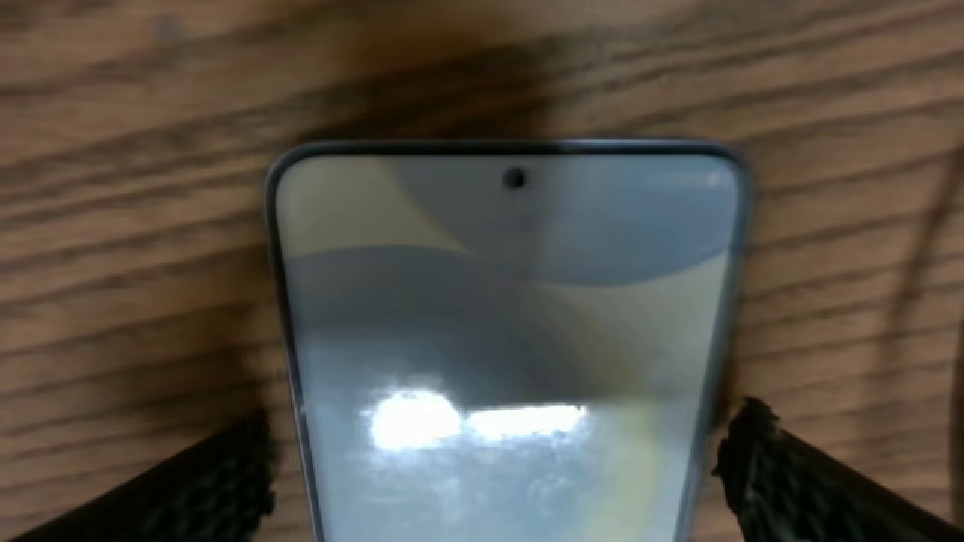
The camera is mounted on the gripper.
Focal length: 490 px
<question>How far does the hand need to go straight ahead to be even with the phone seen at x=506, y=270, in centimetres?</question>
<answer>0.7 centimetres or so.</answer>
<question>How much lateral travel brings the tool tip in line with the phone, in centimetres?</question>
<answer>That's 0.5 centimetres to the right.</answer>
<question>Based on the wrist camera image, which vertical direction must the end effector shift to point directly at the phone?</question>
<answer>Go up to aim at the phone.</answer>
